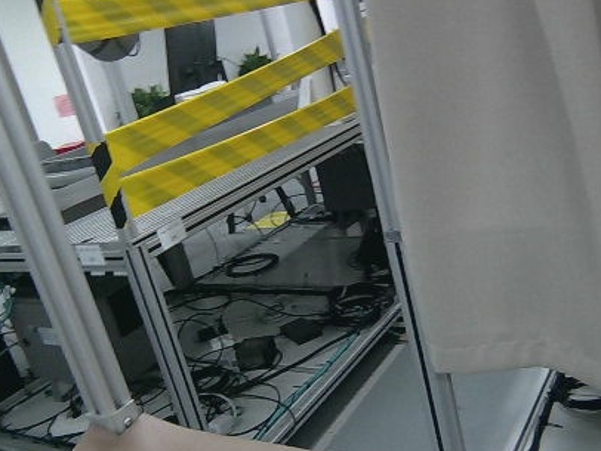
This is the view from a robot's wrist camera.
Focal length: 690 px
What's the depth to the spot at pixel (181, 187)?
1.68 meters
How far back from the lens is the spot at pixel (104, 11)?
1.52 meters
Determine the distance from the spot at pixel (290, 330) to the spot at pixel (262, 368).
0.25 meters
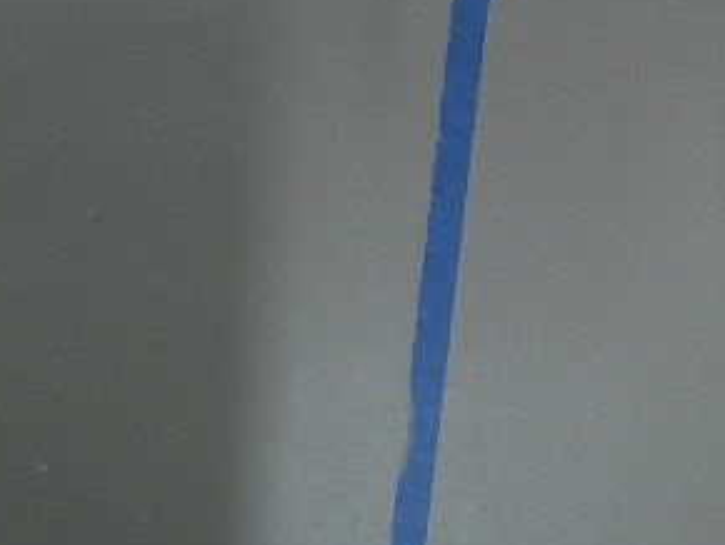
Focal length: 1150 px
What's the depth to the spot at pixel (246, 26)?
0.31 meters
How far back from the lens is the spot at pixel (638, 23)?
0.31 meters
Determine the distance from the spot at pixel (398, 48) to the spot at pixel (478, 108).
0.03 meters
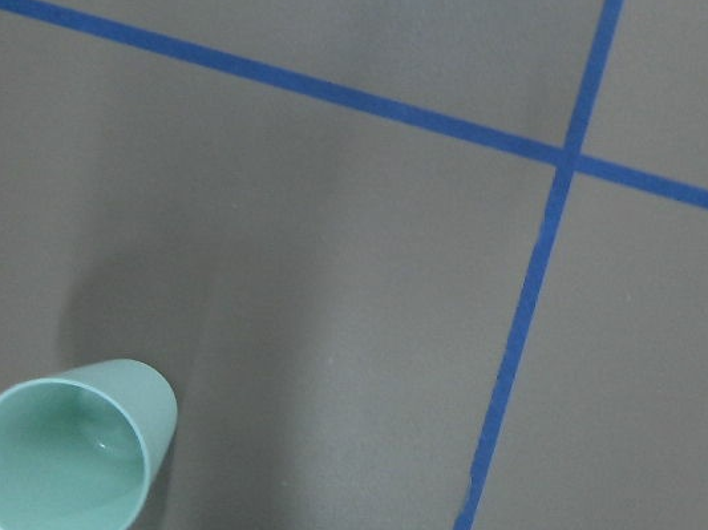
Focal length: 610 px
What's the depth to the spot at pixel (599, 85)?
0.32 meters
How far back from the lens is the spot at pixel (547, 108)?
0.32 meters
Determine the distance from the spot at pixel (122, 464) to the spot at pixel (599, 85).
0.31 meters
